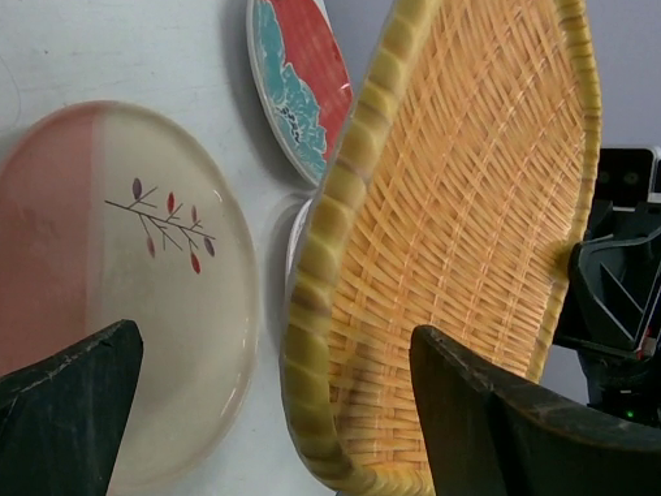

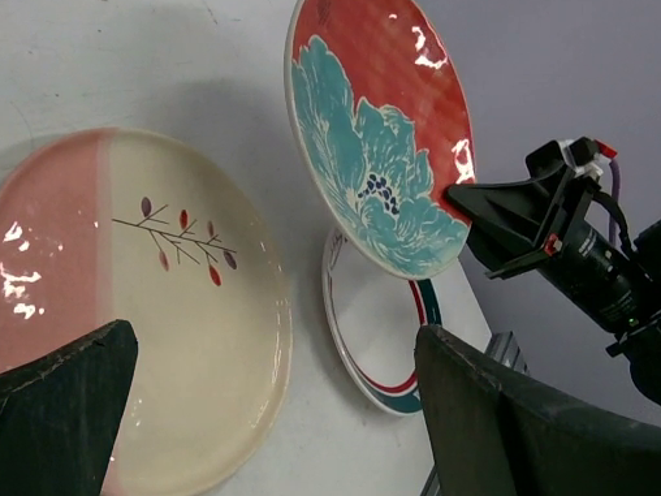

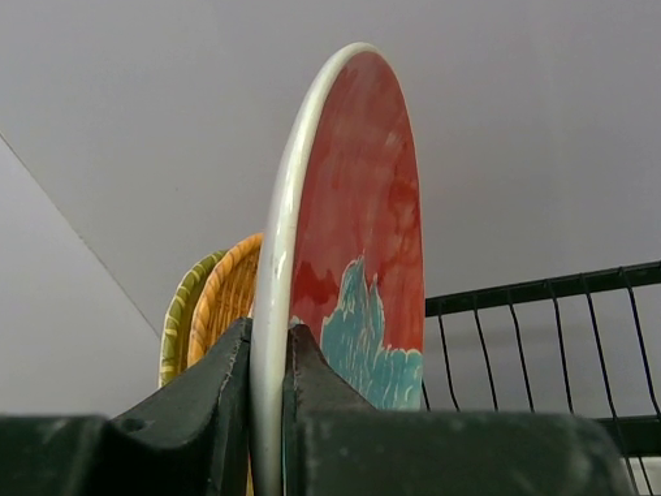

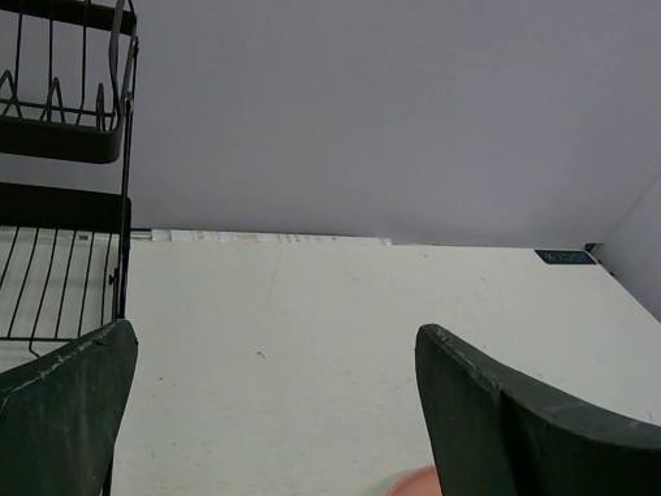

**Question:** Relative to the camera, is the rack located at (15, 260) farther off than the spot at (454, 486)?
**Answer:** Yes

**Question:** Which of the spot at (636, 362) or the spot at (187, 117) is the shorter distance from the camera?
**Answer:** The spot at (187, 117)

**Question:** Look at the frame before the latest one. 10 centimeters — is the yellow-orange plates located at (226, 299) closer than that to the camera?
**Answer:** No

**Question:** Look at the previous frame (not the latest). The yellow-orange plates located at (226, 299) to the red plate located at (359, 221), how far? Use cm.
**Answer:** 9.5 centimeters

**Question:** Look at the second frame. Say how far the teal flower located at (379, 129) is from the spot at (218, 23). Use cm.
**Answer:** 18.8 centimeters

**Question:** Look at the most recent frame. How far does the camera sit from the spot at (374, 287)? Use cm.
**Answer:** 61.9 centimeters

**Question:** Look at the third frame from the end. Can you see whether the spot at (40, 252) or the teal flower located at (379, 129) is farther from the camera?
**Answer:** The teal flower located at (379, 129)

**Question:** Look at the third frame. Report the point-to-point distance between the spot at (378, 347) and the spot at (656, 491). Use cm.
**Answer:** 34.8 centimeters

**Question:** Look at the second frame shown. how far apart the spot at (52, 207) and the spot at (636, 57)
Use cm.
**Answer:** 63.4 centimeters

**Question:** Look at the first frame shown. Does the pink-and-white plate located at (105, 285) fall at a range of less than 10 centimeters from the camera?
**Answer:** No

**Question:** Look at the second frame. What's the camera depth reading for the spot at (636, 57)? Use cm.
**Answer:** 61.1 centimeters

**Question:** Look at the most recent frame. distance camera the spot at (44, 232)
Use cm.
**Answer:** 51.9 centimeters

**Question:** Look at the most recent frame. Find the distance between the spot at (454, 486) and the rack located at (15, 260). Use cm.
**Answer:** 49.9 centimeters

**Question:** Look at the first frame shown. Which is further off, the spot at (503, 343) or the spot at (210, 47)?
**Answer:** The spot at (210, 47)

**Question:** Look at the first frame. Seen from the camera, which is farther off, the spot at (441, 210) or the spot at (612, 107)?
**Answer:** The spot at (612, 107)

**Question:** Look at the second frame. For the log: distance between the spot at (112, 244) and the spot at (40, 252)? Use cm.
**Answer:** 4.0 centimeters

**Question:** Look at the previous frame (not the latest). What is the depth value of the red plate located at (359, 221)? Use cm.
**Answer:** 22.3 centimeters

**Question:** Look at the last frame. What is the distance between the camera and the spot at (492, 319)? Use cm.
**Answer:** 63.7 centimeters

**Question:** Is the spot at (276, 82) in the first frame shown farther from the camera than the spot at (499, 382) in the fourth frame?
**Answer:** Yes

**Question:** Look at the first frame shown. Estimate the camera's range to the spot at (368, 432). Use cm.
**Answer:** 14.3 centimeters

